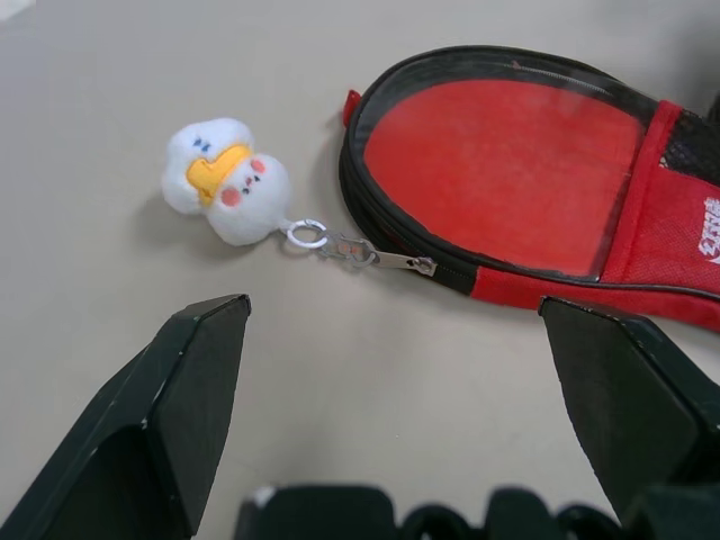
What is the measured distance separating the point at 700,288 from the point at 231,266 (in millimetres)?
216

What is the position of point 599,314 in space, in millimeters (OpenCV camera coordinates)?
(44, 8, 81)

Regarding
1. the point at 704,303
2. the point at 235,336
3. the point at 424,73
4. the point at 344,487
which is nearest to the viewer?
the point at 344,487

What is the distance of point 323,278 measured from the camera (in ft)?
0.71

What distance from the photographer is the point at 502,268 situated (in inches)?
7.69

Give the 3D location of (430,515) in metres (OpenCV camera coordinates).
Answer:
(0.010, 0.033, 0.060)

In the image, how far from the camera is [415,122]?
248 millimetres

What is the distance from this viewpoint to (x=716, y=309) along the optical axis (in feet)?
0.63

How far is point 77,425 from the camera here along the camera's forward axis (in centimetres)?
5.9

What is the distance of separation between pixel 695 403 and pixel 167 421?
0.240 feet

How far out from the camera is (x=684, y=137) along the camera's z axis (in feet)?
0.78

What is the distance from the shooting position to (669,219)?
212 mm

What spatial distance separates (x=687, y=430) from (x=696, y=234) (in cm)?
18.9

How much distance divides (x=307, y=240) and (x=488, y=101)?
0.14 meters

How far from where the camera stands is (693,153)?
23.3cm

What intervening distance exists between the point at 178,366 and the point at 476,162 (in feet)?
0.67

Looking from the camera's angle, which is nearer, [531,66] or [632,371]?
[632,371]

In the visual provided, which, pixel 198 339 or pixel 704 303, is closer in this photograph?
pixel 198 339

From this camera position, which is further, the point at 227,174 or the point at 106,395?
the point at 227,174

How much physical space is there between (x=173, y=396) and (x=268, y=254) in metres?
0.16

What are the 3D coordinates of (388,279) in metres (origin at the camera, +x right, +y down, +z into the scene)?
(0.014, 0.004, 0.217)

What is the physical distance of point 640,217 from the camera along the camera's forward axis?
8.45 inches

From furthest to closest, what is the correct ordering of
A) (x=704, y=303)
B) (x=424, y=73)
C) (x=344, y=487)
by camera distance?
(x=424, y=73) → (x=704, y=303) → (x=344, y=487)
